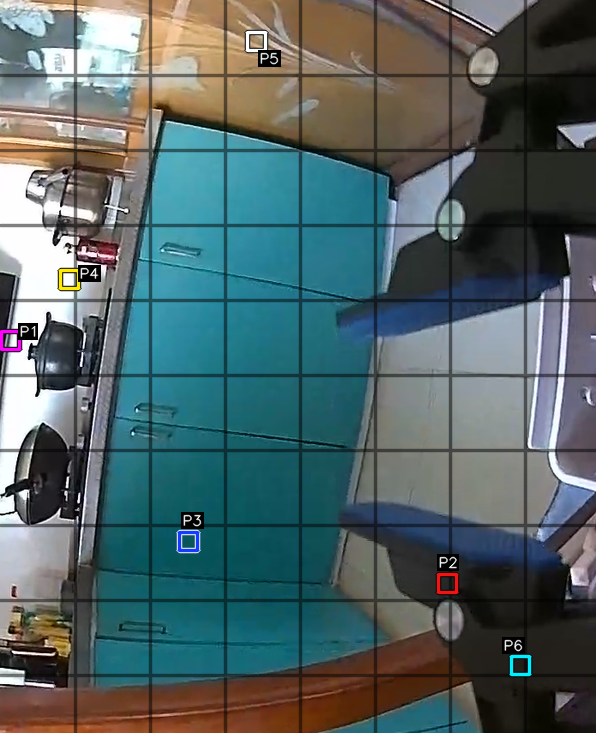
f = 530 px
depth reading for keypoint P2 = 0.082 meters
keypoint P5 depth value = 1.002 meters
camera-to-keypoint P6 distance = 0.062 meters
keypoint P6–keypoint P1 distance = 1.910 meters
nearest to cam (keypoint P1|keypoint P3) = keypoint P3
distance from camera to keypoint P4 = 1.734 meters
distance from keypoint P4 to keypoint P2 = 1.881 meters
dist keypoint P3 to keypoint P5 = 1.278 meters
